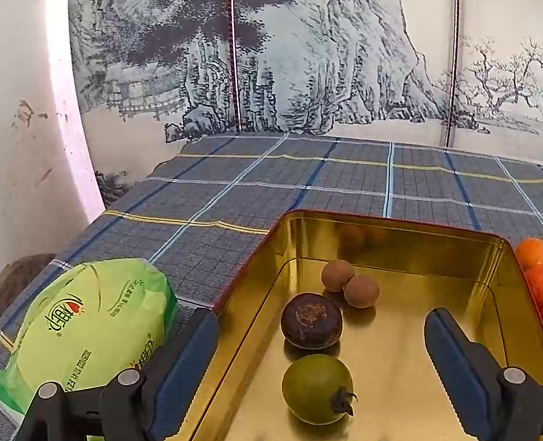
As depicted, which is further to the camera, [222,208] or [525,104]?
[525,104]

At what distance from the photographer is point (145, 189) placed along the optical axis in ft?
1.43

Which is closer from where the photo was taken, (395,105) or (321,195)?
(321,195)

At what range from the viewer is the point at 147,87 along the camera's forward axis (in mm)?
688

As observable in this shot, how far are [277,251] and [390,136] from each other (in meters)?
0.55

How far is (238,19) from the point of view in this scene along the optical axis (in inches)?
22.77

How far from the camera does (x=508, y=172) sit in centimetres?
41.0

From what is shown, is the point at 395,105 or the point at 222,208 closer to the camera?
the point at 222,208

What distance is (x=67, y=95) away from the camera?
0.72 meters

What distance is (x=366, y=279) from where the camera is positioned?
20.7 centimetres

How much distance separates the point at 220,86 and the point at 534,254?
26.39 inches

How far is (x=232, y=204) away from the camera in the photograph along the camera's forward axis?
36.9 centimetres

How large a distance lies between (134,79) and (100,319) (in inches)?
28.13

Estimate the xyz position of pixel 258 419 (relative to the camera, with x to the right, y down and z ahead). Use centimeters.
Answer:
(-1.1, 10.7, 14.7)

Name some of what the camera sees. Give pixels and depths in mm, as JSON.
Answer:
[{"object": "gold-lined tin", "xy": [426, 234], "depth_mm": 211}, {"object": "dark purple fruit", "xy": [312, 320], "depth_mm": 179}, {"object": "green plastic bag", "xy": [90, 331], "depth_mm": 137}, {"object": "green tomato", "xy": [318, 388], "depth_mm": 129}, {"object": "painted folding screen", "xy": [324, 9], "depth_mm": 541}]

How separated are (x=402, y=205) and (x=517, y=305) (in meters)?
0.20

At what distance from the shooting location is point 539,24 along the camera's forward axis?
1.343ft

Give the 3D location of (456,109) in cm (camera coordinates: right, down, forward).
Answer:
(41.0, -25.9, 59.2)
